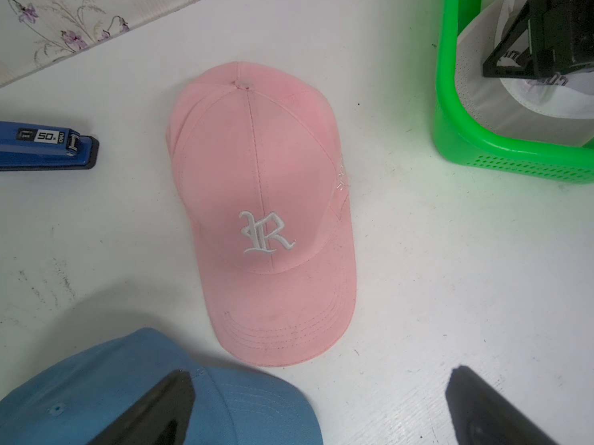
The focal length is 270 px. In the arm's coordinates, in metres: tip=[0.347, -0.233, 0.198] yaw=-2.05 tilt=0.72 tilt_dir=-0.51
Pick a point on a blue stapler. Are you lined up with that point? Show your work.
Blue stapler: at (34, 150)
Spot straight below the gripper: (318, 332)
Gap right in the image ≈ -0.292 m
Gap up in the image ≈ 0.170 m
Image right, in the arm's axes = (cos(yaw), sin(yaw)) = (cos(-2.05), sin(-2.05)) = (-0.461, -0.887)
Image up, in the arm's axes = (-sin(yaw), cos(yaw)) = (0.887, -0.461)
Move = gap right * image right + gap up * image up = -0.292 * (-0.461, -0.887) + 0.170 * (0.887, -0.461) = (0.285, 0.181) m
Target = tip + move = (0.347, -0.233) + (0.285, 0.181) = (0.632, -0.052) m
Distance to move = sqrt(0.285^2 + 0.181^2) = 0.338 m
Lined up (within 0.02 m)? 0.338 >= 0.02, so no
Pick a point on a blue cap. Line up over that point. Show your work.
Blue cap: at (253, 425)
Spot straight below the gripper: (318, 332)
Gap right in the image ≈ -0.055 m
Gap up in the image ≈ -0.069 m
Image right, in the arm's axes = (cos(yaw), sin(yaw)) = (cos(-2.05), sin(-2.05)) = (-0.461, -0.887)
Image up, in the arm's axes = (-sin(yaw), cos(yaw)) = (0.887, -0.461)
Move = gap right * image right + gap up * image up = -0.055 * (-0.461, -0.887) + (-0.069) * (0.887, -0.461) = (-0.036, 0.081) m
Target = tip + move = (0.347, -0.233) + (-0.036, 0.081) = (0.311, -0.152) m
Distance to move = sqrt((-0.036)^2 + 0.081^2) = 0.089 m
Already lined up (within 0.02 m)? 0.089 >= 0.02, so no
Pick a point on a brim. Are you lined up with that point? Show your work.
Brim: at (280, 316)
Spot straight below the gripper: (318, 332)
Gap right in the image ≈ -0.034 m
Gap up in the image ≈ 0.014 m
Image right, in the arm's axes = (cos(yaw), sin(yaw)) = (cos(-2.05), sin(-2.05)) = (-0.461, -0.887)
Image up, in the arm's axes = (-sin(yaw), cos(yaw)) = (0.887, -0.461)
Move = gap right * image right + gap up * image up = -0.034 * (-0.461, -0.887) + 0.014 * (0.887, -0.461) = (0.028, 0.024) m
Target = tip + move = (0.347, -0.233) + (0.028, 0.024) = (0.375, -0.209) m
Distance to move = sqrt(0.028^2 + 0.024^2) = 0.037 m
Lined up (within 0.02 m)? 0.037 >= 0.02, so no
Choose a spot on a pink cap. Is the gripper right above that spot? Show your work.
Pink cap: at (253, 138)
Spot straight below the gripper: (318, 332)
Gap right in the image ≈ -0.048 m
Gap up in the image ≈ 0.136 m
Image right, in the arm's axes = (cos(yaw), sin(yaw)) = (cos(-2.05), sin(-2.05)) = (-0.461, -0.887)
Image up, in the arm's axes = (-sin(yaw), cos(yaw)) = (0.887, -0.461)
Move = gap right * image right + gap up * image up = -0.048 * (-0.461, -0.887) + 0.136 * (0.887, -0.461) = (0.143, -0.020) m
Target = tip + move = (0.347, -0.233) + (0.143, -0.020) = (0.490, -0.253) m
Distance to move = sqrt(0.143^2 + (-0.020)^2) = 0.144 m
Lined up (within 0.02 m)? 0.144 >= 0.02, so no
